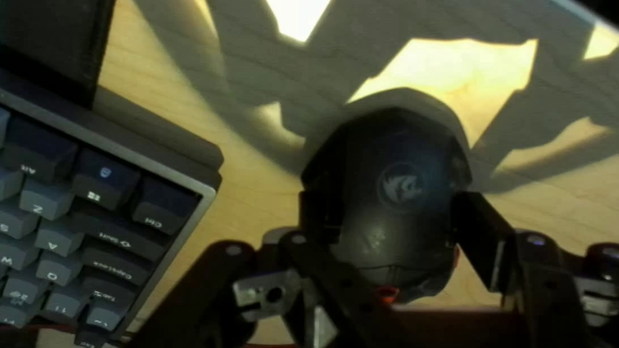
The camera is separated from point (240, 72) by 6.2 in.
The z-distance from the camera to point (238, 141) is 7.0 in.
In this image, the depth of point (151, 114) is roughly 6.7 in.
